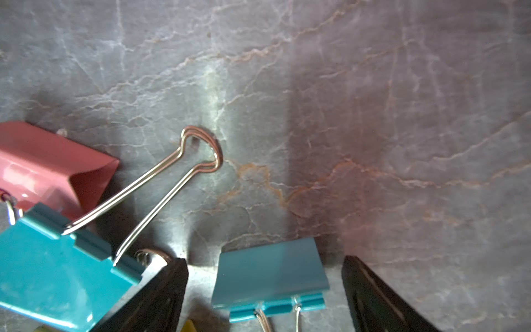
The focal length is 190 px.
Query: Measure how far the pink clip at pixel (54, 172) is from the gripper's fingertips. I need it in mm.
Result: 101 millimeters
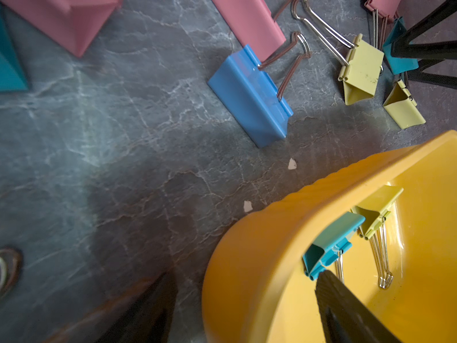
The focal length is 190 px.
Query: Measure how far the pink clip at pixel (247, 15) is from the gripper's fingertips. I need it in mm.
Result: 142 millimeters
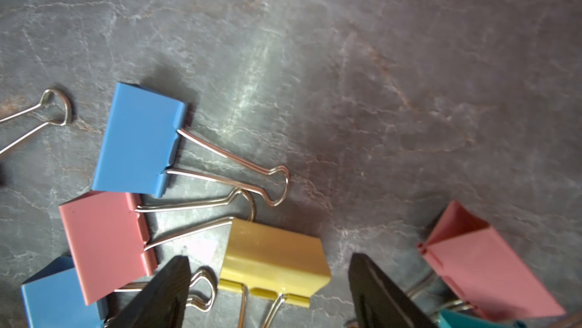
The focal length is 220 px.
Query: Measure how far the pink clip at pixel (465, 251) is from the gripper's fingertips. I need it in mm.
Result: 92 millimeters
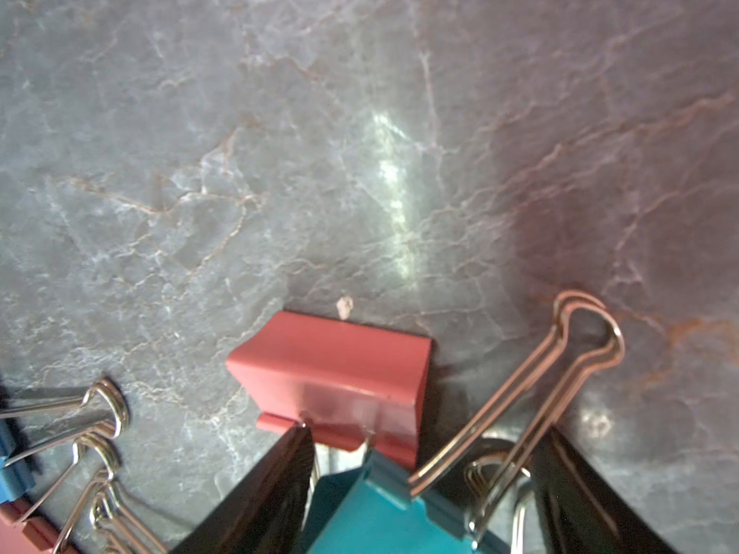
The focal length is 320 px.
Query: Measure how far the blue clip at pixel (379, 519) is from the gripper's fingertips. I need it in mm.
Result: 20 millimeters
